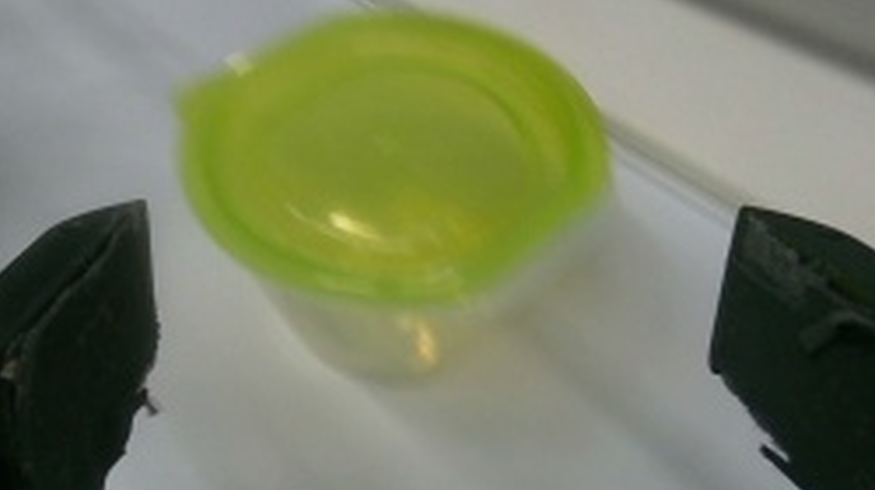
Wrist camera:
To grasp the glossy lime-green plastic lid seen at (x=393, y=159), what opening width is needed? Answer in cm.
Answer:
My estimate is 10.3 cm.
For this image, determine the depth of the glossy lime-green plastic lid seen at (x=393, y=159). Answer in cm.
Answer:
That's 19.5 cm.
